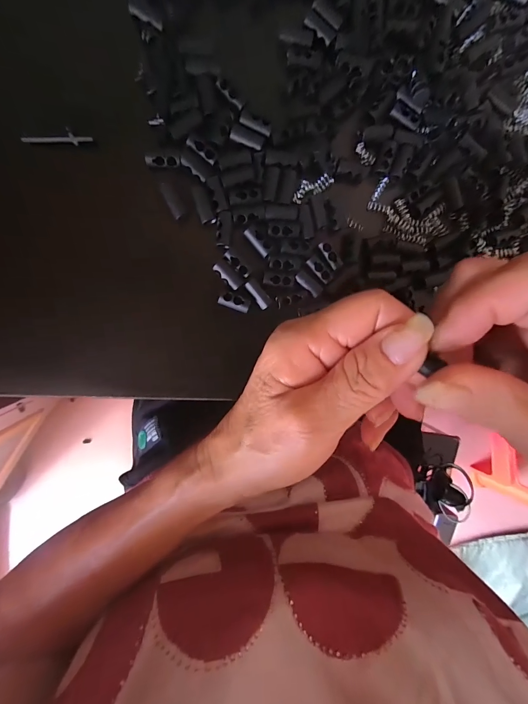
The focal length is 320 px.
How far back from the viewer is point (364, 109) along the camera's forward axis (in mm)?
181

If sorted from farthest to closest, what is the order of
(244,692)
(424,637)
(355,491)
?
(355,491)
(424,637)
(244,692)

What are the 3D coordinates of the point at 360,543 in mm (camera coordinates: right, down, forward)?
(72, 141, 236)

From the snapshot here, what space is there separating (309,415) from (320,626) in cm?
14.4

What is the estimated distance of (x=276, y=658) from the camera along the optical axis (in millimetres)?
164

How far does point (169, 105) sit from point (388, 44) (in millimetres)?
126

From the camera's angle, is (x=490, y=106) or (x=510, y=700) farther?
(x=490, y=106)

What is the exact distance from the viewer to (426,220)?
19.5 centimetres

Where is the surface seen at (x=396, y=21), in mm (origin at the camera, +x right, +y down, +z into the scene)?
(73, -182, 177)

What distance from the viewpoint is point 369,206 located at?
19.1cm

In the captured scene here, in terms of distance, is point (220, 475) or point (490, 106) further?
point (490, 106)

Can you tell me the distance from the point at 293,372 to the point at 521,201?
192mm

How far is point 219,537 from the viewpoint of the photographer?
230 millimetres

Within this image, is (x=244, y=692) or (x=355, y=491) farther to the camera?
(x=355, y=491)

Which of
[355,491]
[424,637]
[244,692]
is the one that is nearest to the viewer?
[244,692]

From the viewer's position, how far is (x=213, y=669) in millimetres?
156

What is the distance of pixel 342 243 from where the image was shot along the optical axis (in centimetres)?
18.7

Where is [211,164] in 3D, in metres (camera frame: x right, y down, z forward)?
(-0.028, -0.100, 0.172)

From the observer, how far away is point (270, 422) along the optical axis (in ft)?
0.43

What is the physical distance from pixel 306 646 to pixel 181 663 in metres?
0.07

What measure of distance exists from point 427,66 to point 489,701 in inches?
12.82

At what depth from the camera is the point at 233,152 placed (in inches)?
6.80

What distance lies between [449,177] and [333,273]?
0.09 meters
